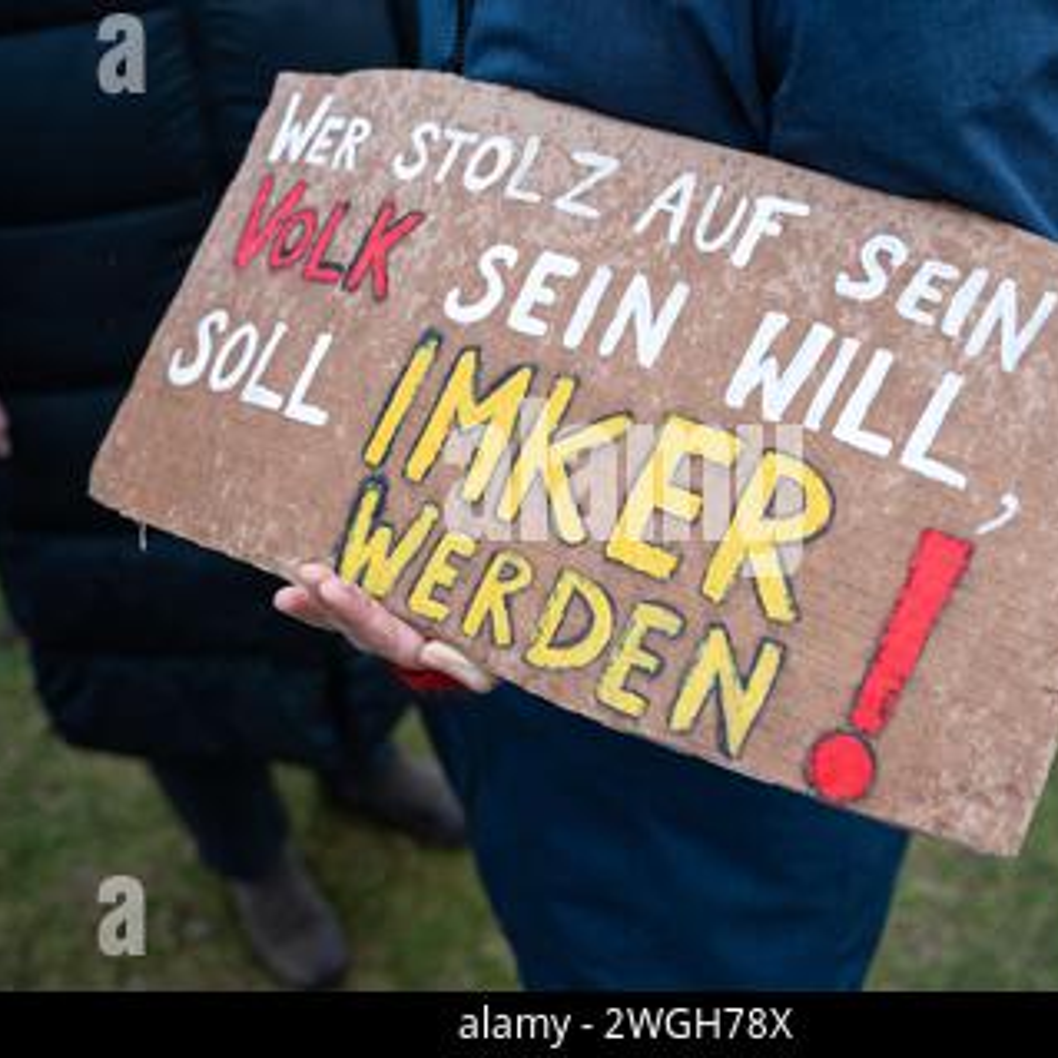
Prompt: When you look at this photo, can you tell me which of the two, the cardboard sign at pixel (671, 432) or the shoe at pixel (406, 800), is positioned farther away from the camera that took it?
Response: The shoe.

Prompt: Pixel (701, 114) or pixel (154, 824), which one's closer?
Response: Pixel (701, 114).

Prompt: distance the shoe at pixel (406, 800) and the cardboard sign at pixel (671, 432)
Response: 95.9cm.

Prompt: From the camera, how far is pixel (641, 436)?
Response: 101.1cm.

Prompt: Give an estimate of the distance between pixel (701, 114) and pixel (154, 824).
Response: 115.5cm.

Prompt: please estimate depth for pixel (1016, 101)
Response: 94.3cm.

